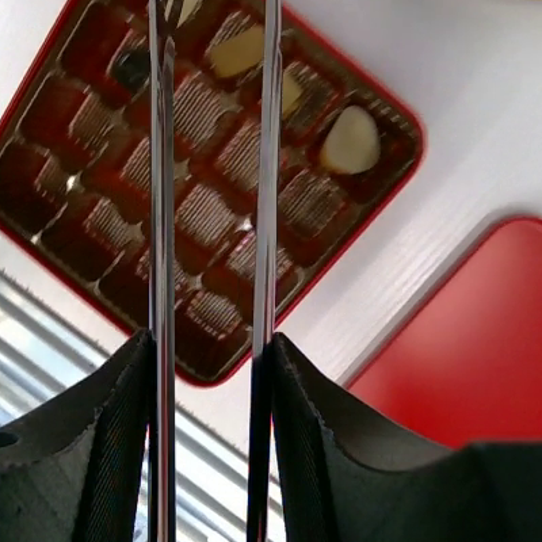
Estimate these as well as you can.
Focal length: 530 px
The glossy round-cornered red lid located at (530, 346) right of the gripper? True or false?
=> True.
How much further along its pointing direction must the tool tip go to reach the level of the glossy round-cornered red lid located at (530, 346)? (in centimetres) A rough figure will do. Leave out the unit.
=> 8
